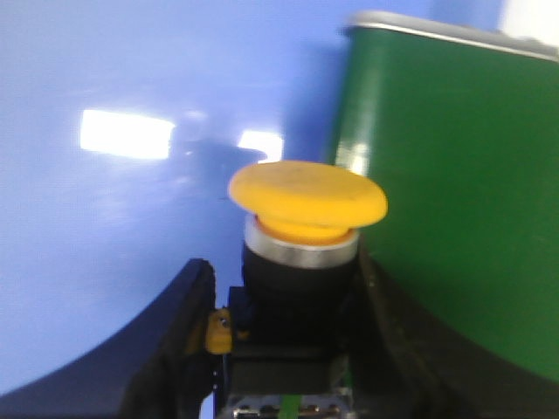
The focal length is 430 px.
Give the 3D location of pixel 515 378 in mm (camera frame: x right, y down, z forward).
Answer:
(34, 27, 63)

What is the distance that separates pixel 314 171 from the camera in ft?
0.39

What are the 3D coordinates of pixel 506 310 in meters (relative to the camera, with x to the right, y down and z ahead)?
(0.084, 0.044, 0.162)

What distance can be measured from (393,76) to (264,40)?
0.08 metres

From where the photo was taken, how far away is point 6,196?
0.20 m

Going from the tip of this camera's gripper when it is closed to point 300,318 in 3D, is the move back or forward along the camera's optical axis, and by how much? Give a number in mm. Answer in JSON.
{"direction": "back", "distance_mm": 20}

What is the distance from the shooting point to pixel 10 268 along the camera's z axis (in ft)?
0.67

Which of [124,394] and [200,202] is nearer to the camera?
[124,394]

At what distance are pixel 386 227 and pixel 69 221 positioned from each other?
0.15 m

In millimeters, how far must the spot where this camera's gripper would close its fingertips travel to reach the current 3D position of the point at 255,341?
45

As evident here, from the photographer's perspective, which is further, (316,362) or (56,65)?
(56,65)

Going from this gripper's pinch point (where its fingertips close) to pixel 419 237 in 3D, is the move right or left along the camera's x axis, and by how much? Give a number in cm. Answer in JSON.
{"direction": "right", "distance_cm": 5.0}

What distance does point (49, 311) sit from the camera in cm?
20.9

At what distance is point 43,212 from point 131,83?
73 millimetres

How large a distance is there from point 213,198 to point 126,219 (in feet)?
0.14

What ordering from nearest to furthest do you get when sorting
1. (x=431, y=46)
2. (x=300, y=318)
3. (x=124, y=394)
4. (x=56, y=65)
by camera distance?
(x=124, y=394), (x=300, y=318), (x=431, y=46), (x=56, y=65)

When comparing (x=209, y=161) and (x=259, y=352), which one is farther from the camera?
(x=209, y=161)

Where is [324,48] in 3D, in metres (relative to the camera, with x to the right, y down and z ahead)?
(0.022, -0.070, 0.209)

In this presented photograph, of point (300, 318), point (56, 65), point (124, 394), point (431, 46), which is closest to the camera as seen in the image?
point (124, 394)

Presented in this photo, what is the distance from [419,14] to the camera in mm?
212

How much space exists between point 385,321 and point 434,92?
9.3cm

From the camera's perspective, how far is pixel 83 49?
0.20 m

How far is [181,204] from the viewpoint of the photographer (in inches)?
8.32

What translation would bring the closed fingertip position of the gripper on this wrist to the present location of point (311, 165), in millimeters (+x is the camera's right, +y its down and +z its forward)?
(10, -41, 10)

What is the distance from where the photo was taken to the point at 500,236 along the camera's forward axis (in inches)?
6.17

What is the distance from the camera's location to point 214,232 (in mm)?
215
